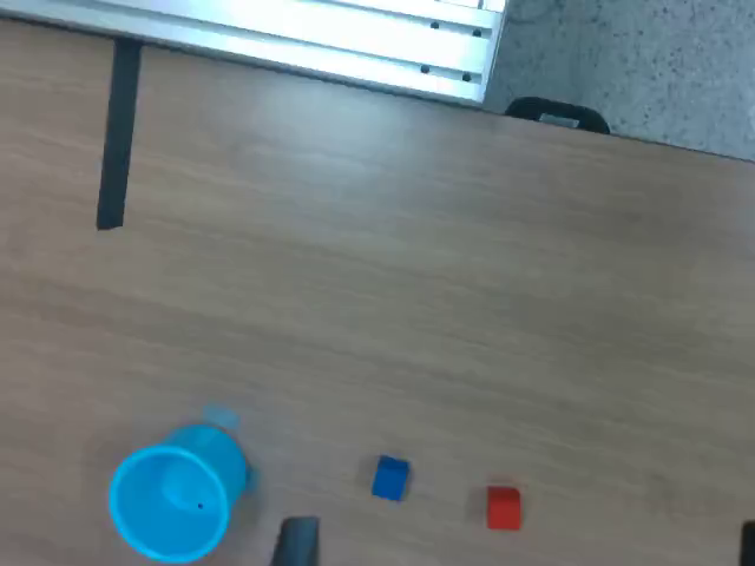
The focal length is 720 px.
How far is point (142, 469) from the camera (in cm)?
60.6
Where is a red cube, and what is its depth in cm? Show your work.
Position in the image: (504, 500)
Opposite edges: (504, 487), (504, 528)
Size in the image = 528 - 487 = 41 px
Physical size ≈ 3.3 cm
Distance = focal length · physical size / size in the image = 720 · 3.3 / 41 = 58.0 cm
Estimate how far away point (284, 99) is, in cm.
57.8
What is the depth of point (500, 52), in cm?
123.0
